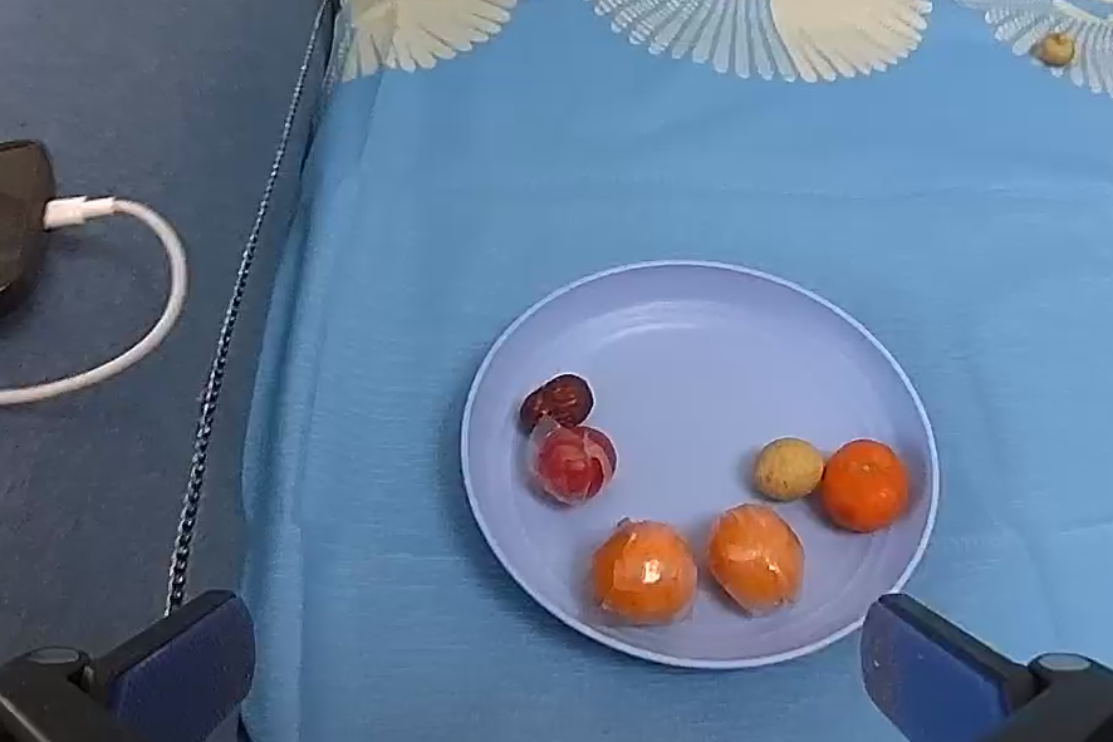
Input: Which is horizontally closer to the image's left edge, the small yellow fruit at [784, 470] or the dark date at [553, 402]?
Output: The dark date.
Input: A lid slides in horizontally and hides the small yellow fruit at [784, 470] only after hiding the dark date at [553, 402]. From which side of the image does it enter: left or right?
Output: Left.
